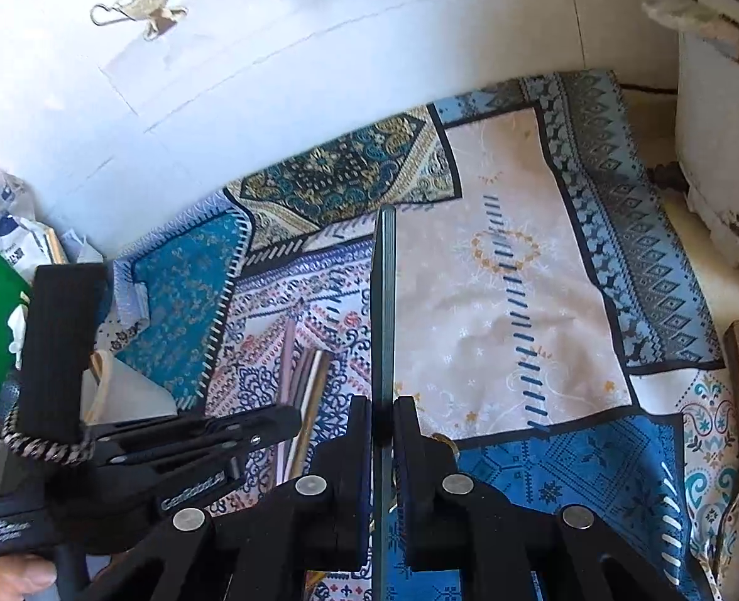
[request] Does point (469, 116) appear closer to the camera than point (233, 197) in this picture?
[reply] yes
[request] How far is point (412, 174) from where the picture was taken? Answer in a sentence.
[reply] Measured from the camera, point (412, 174) is 37.2 centimetres away.
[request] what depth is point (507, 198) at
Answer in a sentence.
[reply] Point (507, 198) is at a depth of 32.0 centimetres.
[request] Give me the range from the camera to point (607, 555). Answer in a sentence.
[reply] Relative to the camera, point (607, 555) sits at a depth of 4.8 centimetres.
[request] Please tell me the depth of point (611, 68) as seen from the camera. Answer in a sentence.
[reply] Measured from the camera, point (611, 68) is 25.8 centimetres away.
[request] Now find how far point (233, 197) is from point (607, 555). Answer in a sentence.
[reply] Measured point to point, point (607, 555) and point (233, 197) are 44.6 centimetres apart.
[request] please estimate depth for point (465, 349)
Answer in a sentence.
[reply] Measured from the camera, point (465, 349) is 25.7 centimetres away.
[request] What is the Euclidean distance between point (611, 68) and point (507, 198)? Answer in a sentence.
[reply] The distance from point (611, 68) to point (507, 198) is 17.2 centimetres.
